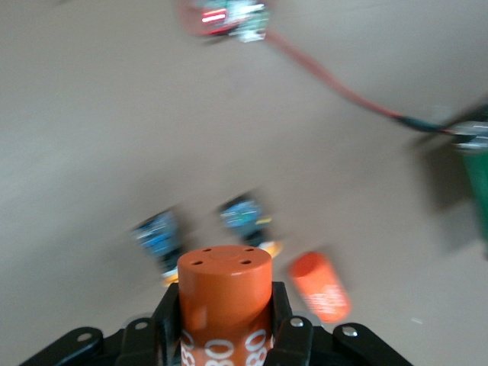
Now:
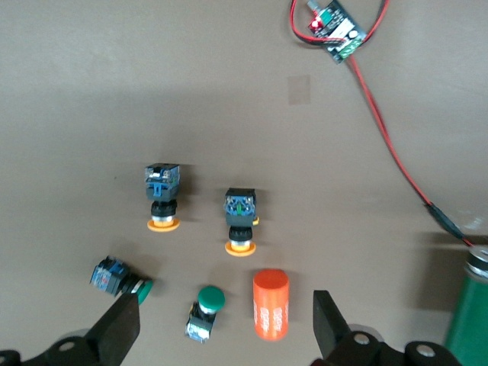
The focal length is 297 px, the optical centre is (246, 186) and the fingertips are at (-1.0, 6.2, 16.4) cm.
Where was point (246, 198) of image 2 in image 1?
[244, 203]
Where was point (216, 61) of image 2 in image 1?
[146, 98]
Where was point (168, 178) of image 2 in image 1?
[164, 226]
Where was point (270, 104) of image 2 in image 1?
[214, 109]
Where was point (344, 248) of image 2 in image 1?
[351, 197]
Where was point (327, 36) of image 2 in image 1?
[228, 22]
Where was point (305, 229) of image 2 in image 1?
[310, 202]
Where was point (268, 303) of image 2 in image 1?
[316, 287]
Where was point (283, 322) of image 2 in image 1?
[341, 295]
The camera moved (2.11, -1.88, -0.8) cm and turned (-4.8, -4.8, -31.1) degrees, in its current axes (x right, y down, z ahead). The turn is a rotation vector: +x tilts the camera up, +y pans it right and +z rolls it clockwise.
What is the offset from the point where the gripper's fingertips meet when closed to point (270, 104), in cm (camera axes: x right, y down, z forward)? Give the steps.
Same point in image 1: (214, 109)
Lens distortion: small
Corrected for the turn = (214, 109) rotated by (4.8, 4.8, 31.1) degrees = (289, 84)
Shift in y = 84 - 104 = -20 px
Pixels from centre = 84 - 186 = -102 px
Depth = (focal length * move down - pixels from centre * move ahead) / shift = (297 * (-1.88) - (-102) * (-0.8)) / (-20) = (-558.36 - 81.6) / (-20) = -639.96 / (-20) = 32.0 cm
Right of the camera = (x - centre x) * depth / focal length = (270 - 246) * 32.0 / 297 = 2.6 cm
Down from the camera = (y - centre y) * depth / focal length = (104 - 186) * 32.0 / 297 = -8.8 cm
Offset = (right, down, depth) - fingertips = (2.6, -8.8, 32.0) - (-1.0, 6.2, 16.4) = (3.6, -15.0, 15.6) cm
Between the fingers? no
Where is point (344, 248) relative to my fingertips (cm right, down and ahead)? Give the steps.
Same point in image 1: (351, 197)
Lens distortion: small
Corrected for the turn = (351, 197) rotated by (4.8, 4.8, 31.1) degrees = (363, 234)
Shift in x = 363 - 344 = 19 px
Pixels from centre = 363 - 246 = 117 px
Depth = (focal length * move right - pixels from centre * move ahead) / shift = (297 * 2.11 - 117 * (-0.8)) / 19 = (626.67 - (-93.6)) / 19 = 720.27 / 19 = 37.9 cm
Right of the camera = (x - centre x) * depth / focal length = (344 - 246) * 37.9 / 297 = 12.5 cm
Down from the camera = (y - centre y) * depth / focal length = (248 - 186) * 37.9 / 297 = 7.9 cm
Offset = (right, down, depth) - fingertips = (12.5, 7.9, 37.9) - (-1.0, 6.2, 16.4) = (13.5, 1.7, 21.5) cm
Between the fingers? no
